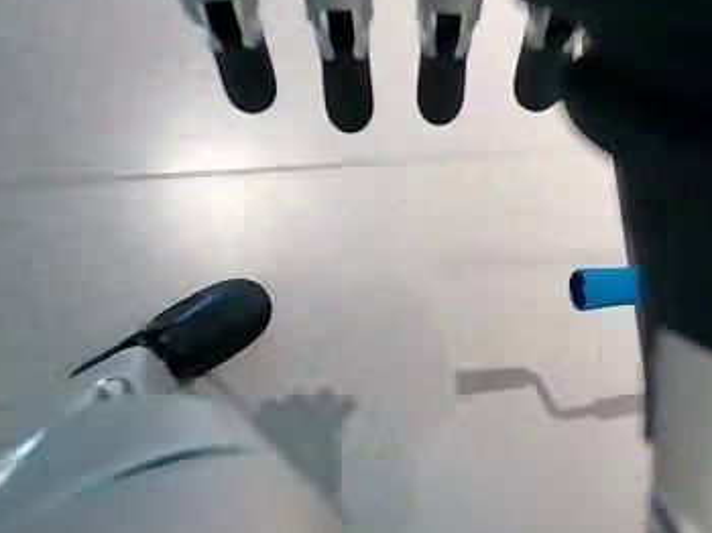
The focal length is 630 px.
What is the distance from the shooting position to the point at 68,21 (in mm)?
633

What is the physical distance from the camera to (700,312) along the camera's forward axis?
0.230 feet

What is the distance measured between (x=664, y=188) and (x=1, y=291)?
0.626 meters

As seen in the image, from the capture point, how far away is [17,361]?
579 mm

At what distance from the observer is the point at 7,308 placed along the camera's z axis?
590mm

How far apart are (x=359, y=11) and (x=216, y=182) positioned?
47.0 centimetres

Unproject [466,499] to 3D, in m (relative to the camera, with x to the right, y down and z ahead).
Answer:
(0.111, 0.234, 0.612)

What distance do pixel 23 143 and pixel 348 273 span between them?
1.010 ft

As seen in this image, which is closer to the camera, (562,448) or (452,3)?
(452,3)

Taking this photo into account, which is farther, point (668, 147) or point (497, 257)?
point (497, 257)

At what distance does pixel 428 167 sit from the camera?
0.656m

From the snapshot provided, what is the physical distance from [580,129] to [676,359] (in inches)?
1.21

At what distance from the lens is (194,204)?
625 mm

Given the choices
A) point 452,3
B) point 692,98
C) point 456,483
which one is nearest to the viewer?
point 692,98

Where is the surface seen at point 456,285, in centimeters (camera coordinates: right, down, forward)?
(10.3, 2.0, 64.2)

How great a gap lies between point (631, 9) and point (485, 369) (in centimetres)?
59.5

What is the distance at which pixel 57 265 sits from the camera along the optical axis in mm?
601

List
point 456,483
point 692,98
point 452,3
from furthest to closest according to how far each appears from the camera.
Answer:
point 456,483 > point 452,3 > point 692,98

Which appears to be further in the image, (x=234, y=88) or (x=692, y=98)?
(x=234, y=88)

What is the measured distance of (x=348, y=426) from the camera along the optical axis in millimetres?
612

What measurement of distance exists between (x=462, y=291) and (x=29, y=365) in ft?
1.313

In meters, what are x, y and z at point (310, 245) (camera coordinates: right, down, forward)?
(-0.043, -0.020, 0.632)

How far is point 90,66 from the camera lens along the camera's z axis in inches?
24.80
